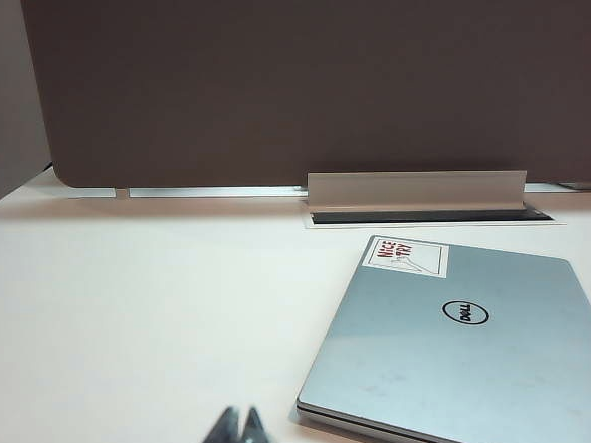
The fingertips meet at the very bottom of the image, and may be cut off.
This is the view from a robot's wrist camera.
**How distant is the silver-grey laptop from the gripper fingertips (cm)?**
32.2 cm

